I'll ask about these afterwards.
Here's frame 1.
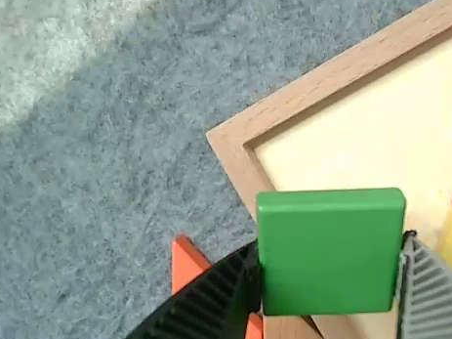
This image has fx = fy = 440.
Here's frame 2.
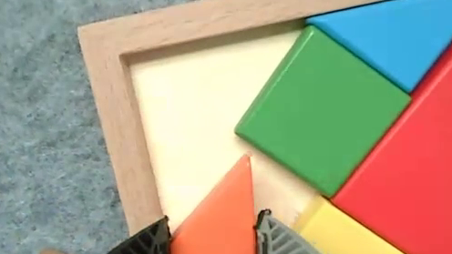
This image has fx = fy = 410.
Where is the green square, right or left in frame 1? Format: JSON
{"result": "right"}
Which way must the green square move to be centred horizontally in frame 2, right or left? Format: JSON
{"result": "left"}
